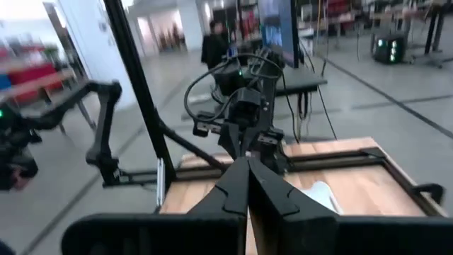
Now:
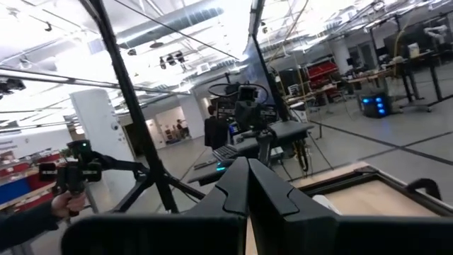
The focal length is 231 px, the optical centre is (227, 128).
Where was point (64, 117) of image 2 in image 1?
[44, 4]
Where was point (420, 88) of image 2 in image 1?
[442, 38]
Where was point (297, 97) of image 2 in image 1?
[308, 22]
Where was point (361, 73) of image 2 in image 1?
[387, 8]
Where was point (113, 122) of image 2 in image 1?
[101, 21]
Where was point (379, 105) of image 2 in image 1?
[392, 50]
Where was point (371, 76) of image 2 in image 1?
[396, 16]
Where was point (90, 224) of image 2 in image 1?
on the gripper
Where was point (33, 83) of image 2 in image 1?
out of view
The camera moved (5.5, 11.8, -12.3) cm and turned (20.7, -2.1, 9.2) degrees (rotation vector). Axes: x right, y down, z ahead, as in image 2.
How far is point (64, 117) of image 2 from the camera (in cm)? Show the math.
Match in image 1: (44, 4)
Lens distortion: small
Corrected for the turn = (44, 4) rotated by (-20.7, 2.1, -9.2) degrees = (64, 124)
Parallax in y = 124 - 117 = 7 px, too small to triangulate
Estimated depth: about 457.3 cm
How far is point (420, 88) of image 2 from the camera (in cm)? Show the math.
Match in image 1: (442, 38)
Lens distortion: small
Corrected for the turn = (442, 38) rotated by (-20.7, 2.1, -9.2) degrees = (427, 93)
Parallax in x = 427 - 420 = 7 px, too small to triangulate
Estimated depth: about 498.4 cm
